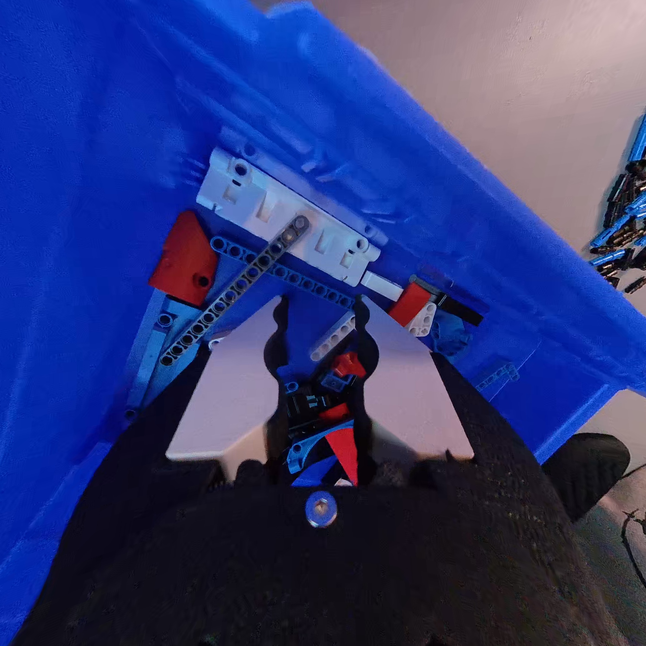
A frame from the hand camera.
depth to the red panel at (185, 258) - 4.9 inches
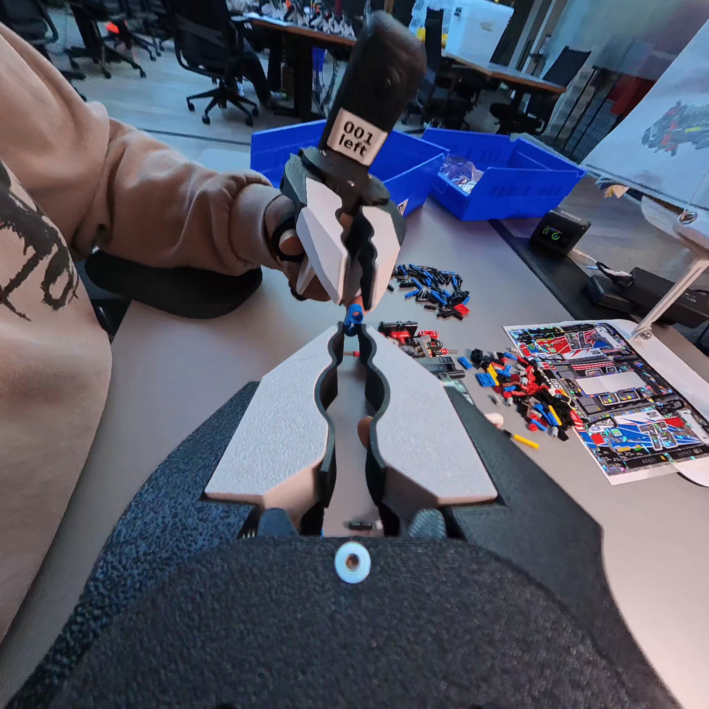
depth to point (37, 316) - 8.1 inches
